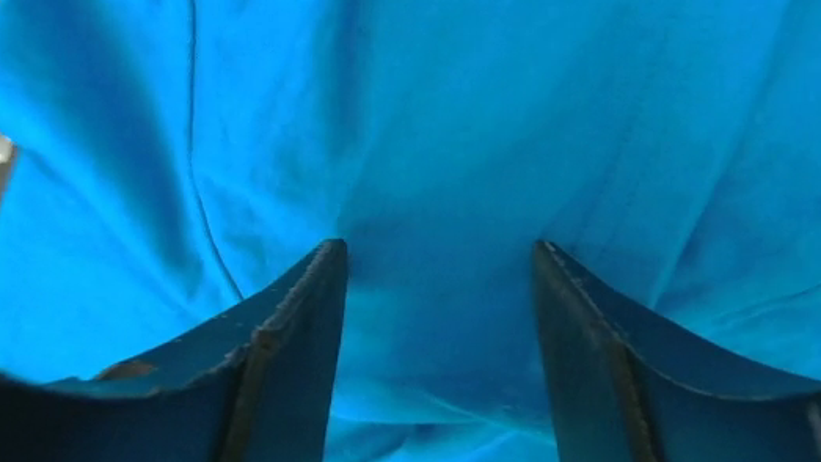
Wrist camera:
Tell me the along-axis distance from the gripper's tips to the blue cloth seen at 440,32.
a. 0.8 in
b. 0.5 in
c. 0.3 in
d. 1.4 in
d

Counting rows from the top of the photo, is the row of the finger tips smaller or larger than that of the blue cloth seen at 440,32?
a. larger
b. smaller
a

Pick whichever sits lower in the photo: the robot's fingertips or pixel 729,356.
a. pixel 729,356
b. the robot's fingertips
a

